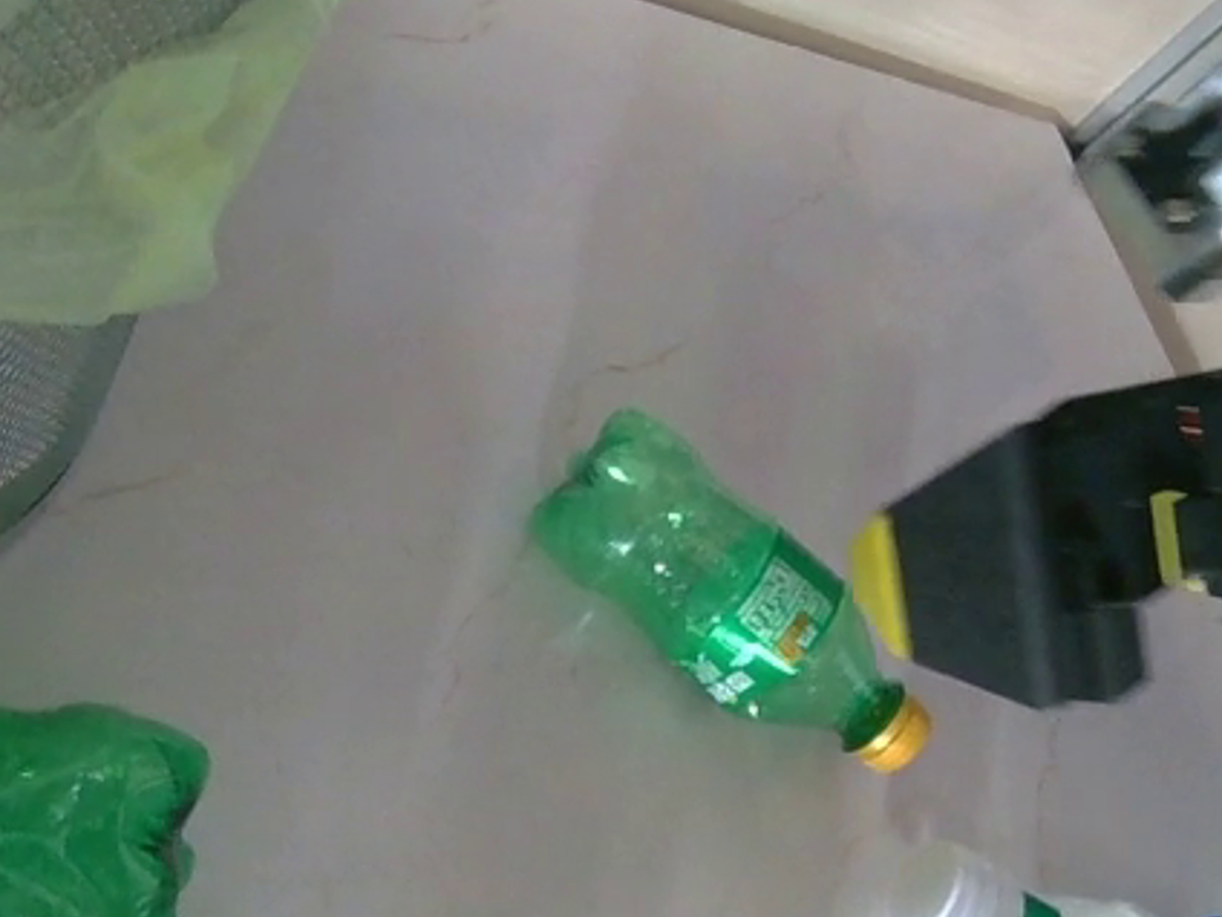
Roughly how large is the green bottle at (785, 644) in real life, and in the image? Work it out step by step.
Actual size ≈ 15.9 cm
Edges: (574, 463), (913, 755)
Size in the image = √((913 - 574)² + (755 - 463)²) = 447 px
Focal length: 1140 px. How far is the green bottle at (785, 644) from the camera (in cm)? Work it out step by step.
Distance = focal length × actual size / size in the image = 1140 × 15.9 / 447 = 40.6 cm
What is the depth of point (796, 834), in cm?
41.5
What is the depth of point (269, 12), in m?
0.173
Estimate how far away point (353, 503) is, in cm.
37.5
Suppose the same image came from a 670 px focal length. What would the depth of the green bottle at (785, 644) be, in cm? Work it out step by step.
Distance = focal length × actual size / size in the image = 670 × 15.9 / 447 = 23.8 cm
